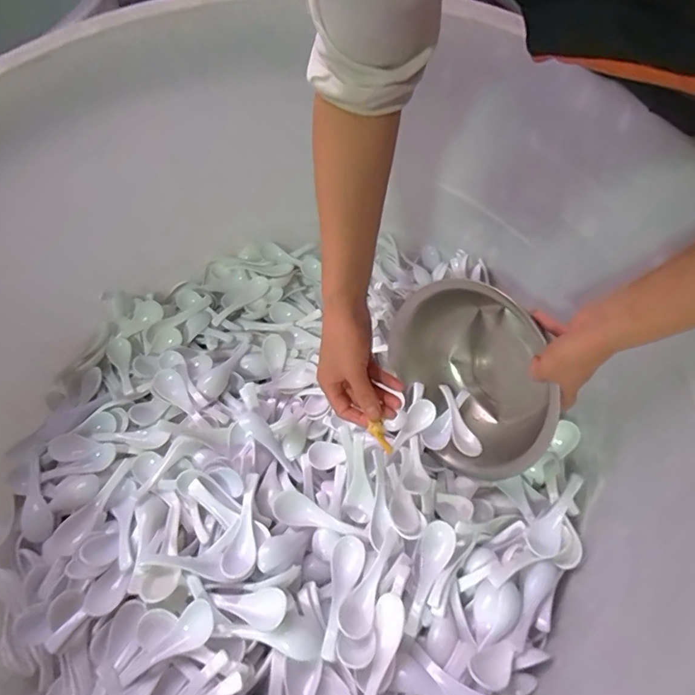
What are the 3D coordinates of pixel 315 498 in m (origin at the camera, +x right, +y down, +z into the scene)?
(-0.041, 0.191, 0.570)

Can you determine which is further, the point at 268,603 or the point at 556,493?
the point at 556,493

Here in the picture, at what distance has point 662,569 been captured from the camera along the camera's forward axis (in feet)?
1.285

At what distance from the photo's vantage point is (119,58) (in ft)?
1.749

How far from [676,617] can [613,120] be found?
43.8 cm

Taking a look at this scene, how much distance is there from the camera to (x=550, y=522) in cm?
52.2

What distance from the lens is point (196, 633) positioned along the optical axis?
0.421 meters

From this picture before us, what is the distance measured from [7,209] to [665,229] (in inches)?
29.19

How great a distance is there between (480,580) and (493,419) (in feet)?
0.708

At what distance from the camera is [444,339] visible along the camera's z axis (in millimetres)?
655

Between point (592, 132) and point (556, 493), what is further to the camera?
point (556, 493)

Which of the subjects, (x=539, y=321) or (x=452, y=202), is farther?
(x=452, y=202)

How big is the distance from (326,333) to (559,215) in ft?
1.075

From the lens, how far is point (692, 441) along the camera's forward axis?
1.339 feet

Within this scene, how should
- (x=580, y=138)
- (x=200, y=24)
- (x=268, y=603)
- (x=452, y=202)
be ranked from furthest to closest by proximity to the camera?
(x=452, y=202)
(x=200, y=24)
(x=580, y=138)
(x=268, y=603)

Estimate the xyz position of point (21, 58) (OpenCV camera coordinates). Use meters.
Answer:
(-0.351, -0.311, 0.483)

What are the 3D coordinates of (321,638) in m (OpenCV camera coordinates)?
(-0.026, 0.283, 0.438)

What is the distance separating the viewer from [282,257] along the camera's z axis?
31.31 inches

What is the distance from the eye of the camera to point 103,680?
0.424 m

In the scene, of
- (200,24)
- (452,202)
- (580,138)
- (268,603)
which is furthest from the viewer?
(452,202)

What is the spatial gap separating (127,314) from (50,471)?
257mm

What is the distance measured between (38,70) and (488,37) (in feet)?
1.599

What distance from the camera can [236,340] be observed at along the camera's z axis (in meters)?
0.713
